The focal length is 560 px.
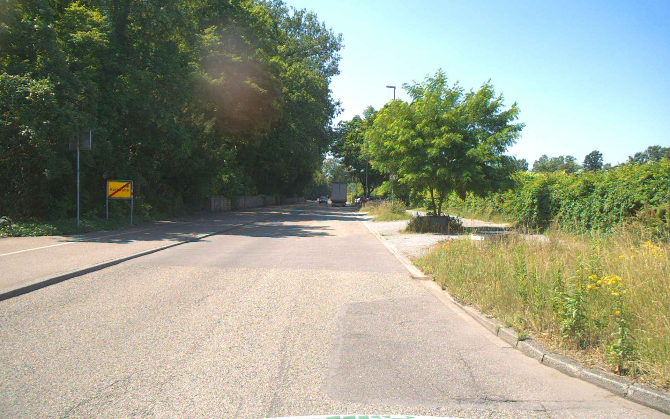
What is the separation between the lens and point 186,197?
3692 centimetres

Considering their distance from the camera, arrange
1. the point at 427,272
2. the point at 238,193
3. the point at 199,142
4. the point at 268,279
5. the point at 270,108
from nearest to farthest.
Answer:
1. the point at 268,279
2. the point at 427,272
3. the point at 199,142
4. the point at 270,108
5. the point at 238,193

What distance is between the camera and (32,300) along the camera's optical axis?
25.1 feet

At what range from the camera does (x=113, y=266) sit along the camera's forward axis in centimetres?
1145

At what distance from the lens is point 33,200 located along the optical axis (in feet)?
66.1

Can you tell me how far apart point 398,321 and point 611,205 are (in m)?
13.6

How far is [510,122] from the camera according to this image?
2357cm

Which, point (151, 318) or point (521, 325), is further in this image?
point (151, 318)

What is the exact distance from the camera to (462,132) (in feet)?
75.6

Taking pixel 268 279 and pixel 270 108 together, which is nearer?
pixel 268 279

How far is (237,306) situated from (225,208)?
40.2 metres

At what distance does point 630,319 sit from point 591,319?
98 cm

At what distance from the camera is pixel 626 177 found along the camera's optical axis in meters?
17.3

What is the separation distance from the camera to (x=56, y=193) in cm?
2375

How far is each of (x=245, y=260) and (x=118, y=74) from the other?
595 inches

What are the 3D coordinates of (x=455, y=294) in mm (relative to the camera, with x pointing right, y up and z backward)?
(1841, -1350, -9038)

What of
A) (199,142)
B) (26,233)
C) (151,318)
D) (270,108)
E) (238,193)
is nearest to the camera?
(151,318)

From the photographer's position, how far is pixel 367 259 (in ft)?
47.5

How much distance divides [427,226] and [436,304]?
647 inches

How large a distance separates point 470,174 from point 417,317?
1565cm

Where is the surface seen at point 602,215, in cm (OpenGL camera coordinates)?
(843, -31, -1815)

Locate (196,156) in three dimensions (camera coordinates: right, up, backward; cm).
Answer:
(-781, 256, -3060)

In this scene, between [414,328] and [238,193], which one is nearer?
[414,328]
